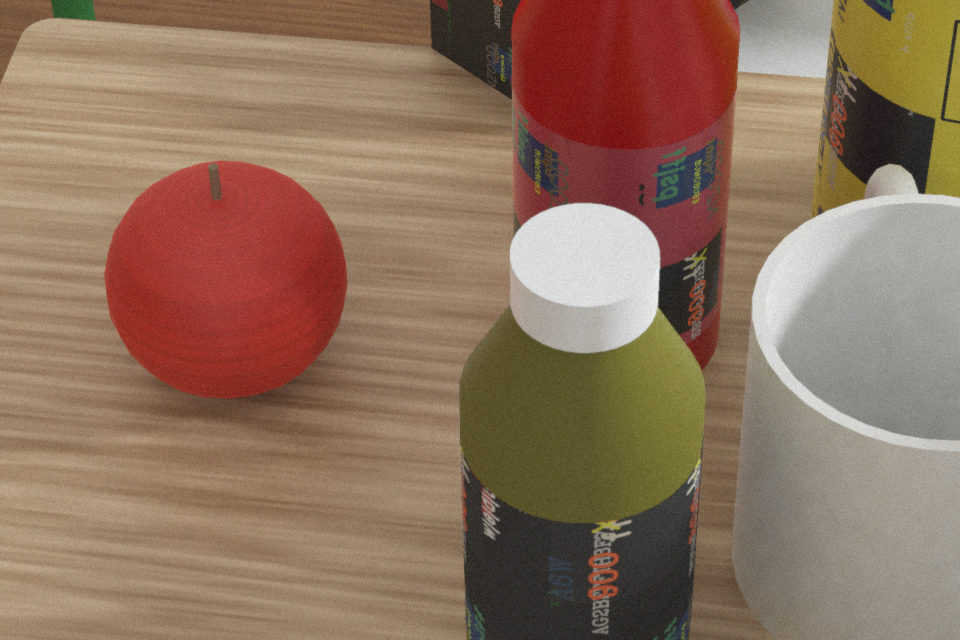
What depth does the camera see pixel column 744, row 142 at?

73.3 cm.

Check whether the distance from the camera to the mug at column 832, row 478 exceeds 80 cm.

No.

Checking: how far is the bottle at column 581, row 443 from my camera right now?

52.1 cm.

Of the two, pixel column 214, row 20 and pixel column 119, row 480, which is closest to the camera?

Pixel column 119, row 480.

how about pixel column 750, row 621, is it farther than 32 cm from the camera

Yes.

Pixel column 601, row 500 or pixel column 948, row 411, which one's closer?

Pixel column 601, row 500.

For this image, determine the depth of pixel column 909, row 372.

63.2 cm.

